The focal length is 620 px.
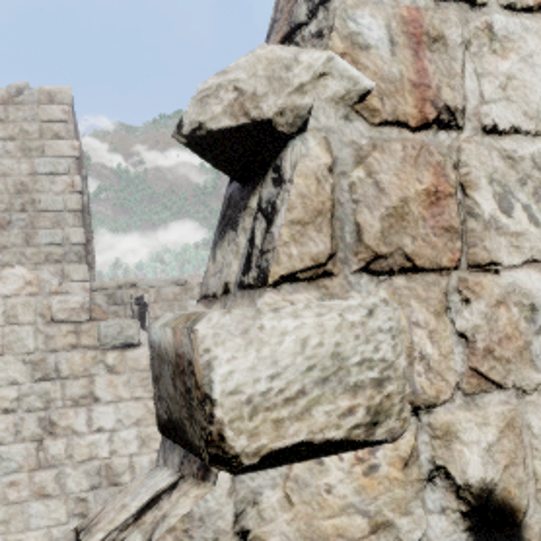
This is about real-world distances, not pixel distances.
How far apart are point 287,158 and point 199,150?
0.41 metres

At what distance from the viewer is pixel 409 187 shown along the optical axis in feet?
7.04

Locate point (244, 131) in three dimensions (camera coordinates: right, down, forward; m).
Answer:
(-0.08, -0.45, 2.13)

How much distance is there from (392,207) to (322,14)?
71 centimetres

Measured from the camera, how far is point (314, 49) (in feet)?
6.75

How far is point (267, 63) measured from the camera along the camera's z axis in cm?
216

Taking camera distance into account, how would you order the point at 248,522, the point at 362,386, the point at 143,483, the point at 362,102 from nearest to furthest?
the point at 248,522
the point at 362,386
the point at 362,102
the point at 143,483

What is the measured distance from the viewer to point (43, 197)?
15.0 m

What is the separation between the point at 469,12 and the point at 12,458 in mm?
9772

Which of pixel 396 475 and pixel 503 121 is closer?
pixel 396 475

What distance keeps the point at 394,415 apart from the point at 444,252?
61cm

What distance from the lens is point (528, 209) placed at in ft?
7.73

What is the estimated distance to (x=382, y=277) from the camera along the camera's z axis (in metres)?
2.06

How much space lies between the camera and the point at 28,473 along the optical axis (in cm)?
988

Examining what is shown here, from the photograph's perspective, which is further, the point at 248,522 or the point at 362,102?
the point at 362,102

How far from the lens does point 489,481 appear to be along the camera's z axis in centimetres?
214

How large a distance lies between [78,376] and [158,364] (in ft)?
28.5

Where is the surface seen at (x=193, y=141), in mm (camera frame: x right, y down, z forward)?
(-275, -455, 2317)

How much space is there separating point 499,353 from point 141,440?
9.39 meters

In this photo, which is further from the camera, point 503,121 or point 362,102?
point 503,121

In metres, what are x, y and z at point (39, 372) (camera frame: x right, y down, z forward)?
(-3.78, 1.72, 10.18)

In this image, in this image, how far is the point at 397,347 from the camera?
2.02 metres

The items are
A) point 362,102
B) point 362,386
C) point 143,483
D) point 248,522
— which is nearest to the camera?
point 248,522
